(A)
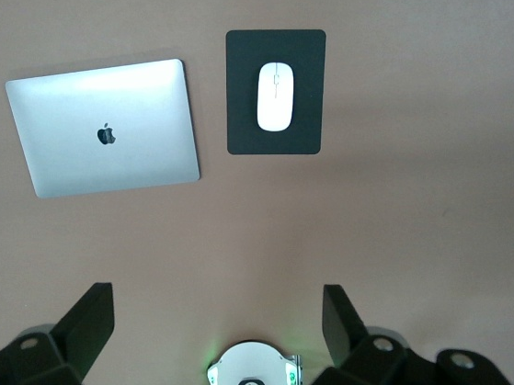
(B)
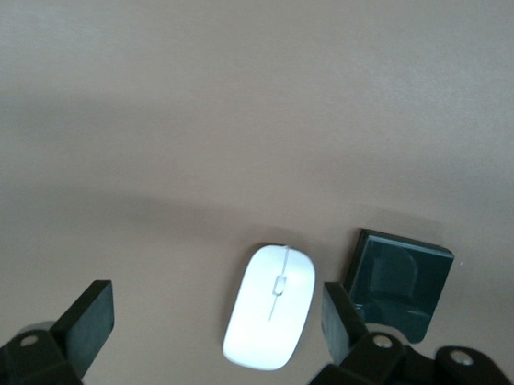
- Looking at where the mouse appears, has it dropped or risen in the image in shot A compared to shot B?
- risen
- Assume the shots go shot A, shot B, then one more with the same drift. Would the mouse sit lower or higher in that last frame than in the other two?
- lower
